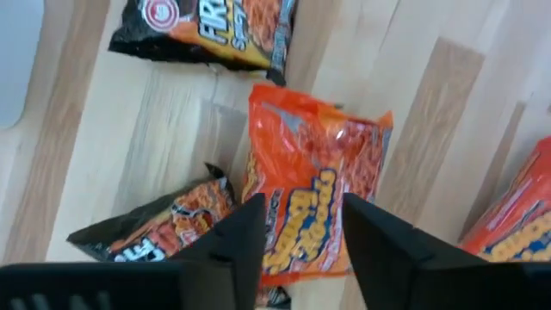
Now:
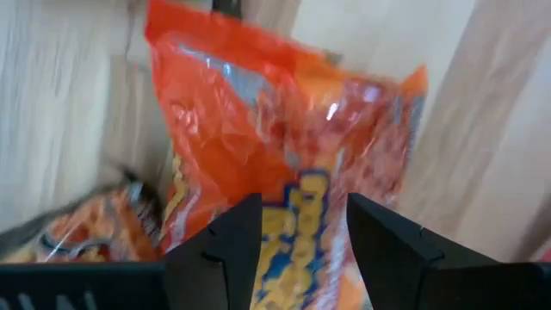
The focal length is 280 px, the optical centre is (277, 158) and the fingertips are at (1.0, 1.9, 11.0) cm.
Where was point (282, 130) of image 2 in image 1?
[311, 146]
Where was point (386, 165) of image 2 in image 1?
[368, 170]
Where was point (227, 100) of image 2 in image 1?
[283, 131]
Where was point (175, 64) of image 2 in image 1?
[259, 113]
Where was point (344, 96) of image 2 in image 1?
[345, 128]
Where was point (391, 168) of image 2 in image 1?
[371, 171]
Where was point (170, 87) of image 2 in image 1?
[256, 124]
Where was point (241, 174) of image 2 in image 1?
[289, 170]
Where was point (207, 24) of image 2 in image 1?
[275, 92]
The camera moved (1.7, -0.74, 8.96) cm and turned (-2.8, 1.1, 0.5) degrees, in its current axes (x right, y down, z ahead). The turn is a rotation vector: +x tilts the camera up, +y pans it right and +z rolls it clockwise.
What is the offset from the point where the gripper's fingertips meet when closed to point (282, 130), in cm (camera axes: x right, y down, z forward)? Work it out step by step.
In image 1: (311, 146)
Lens distortion: small
With the camera's turn undone = (311, 146) rotated by (2.8, -1.1, -0.5) degrees = (305, 132)
Parallax in x = 305 − 282 = 23 px
Pixels from centre = 305 − 277 = 28 px
Depth = (focal length × move right − pixels from centre × move ahead) / parallax = (280 × 1.7 − 28 × 8.96) / 23 = (476 − 250.88) / 23 = 225.12 / 23 = 9.8 cm
Right of the camera = (x − centre x) × depth / focal length = (282 − 277) × 9.8 / 280 = 0.2 cm
Down from the camera = (y − centre y) × depth / focal length = (130 − 158) × 9.8 / 280 = -1.0 cm
Offset = (right, down, depth) − fingertips = (0.2, -1.0, 9.8) − (1.0, 1.9, 11.0) = (-0.8, -2.9, -1.2) cm
Between the fingers? no
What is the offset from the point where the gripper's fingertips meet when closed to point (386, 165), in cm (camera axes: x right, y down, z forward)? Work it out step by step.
In image 1: (368, 170)
Lens distortion: small
With the camera's turn undone = (368, 170) rotated by (2.8, -1.1, -0.5) degrees = (362, 156)
Parallax in x = 362 − 386 = -24 px
Pixels from centre = 362 − 277 = 85 px
Depth = (focal length × move right − pixels from centre × move ahead) / parallax = (280 × 1.7 − 85 × 8.96) / (-24) = (476 − 761.6) / (-24) = -285.6 / (-24) = 11.9 cm
Right of the camera = (x − centre x) × depth / focal length = (386 − 277) × 11.9 / 280 = 4.6 cm
Down from the camera = (y − centre y) × depth / focal length = (165 − 158) × 11.9 / 280 = 0.3 cm
Offset = (right, down, depth) − fingertips = (4.6, 0.3, 11.9) − (1.0, 1.9, 11.0) = (3.6, -1.6, 0.9) cm
Between the fingers? maybe
